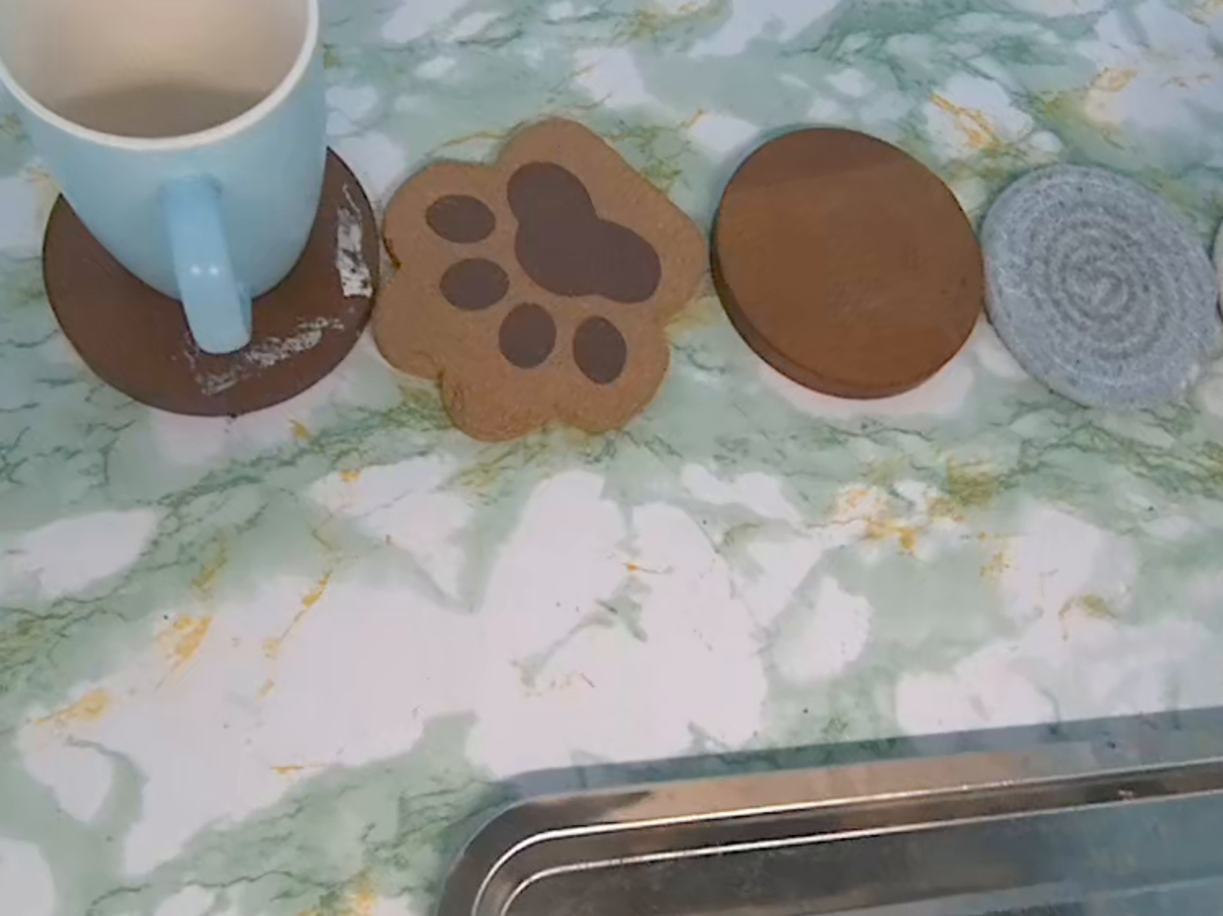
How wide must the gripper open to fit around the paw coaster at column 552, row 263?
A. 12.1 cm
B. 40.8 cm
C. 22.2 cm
A.
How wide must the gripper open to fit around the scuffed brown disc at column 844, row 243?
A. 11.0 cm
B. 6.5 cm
A.
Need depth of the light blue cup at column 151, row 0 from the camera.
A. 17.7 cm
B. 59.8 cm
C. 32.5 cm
C.
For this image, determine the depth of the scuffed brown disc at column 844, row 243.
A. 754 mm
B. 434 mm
B.
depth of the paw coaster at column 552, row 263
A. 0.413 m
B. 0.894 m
A.
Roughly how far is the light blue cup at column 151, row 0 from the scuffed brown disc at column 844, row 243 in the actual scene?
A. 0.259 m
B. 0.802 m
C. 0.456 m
A.
